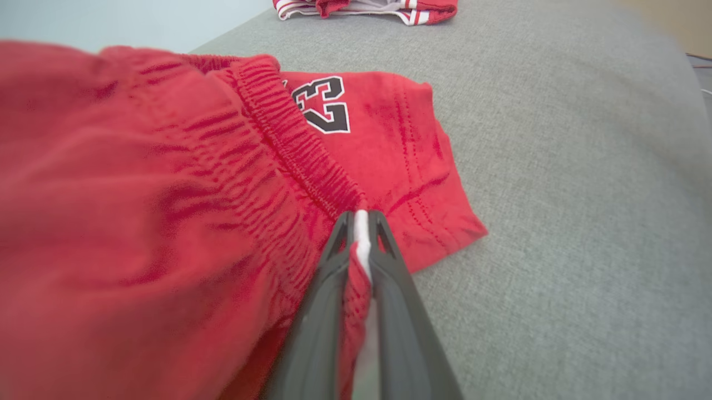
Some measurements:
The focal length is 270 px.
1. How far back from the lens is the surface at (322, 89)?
0.147m.
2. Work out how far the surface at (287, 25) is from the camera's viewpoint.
0.264m.
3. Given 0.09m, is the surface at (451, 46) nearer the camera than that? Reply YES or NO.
NO.
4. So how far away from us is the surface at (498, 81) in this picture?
0.190m.
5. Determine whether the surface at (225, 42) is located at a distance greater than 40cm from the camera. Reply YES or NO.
NO.
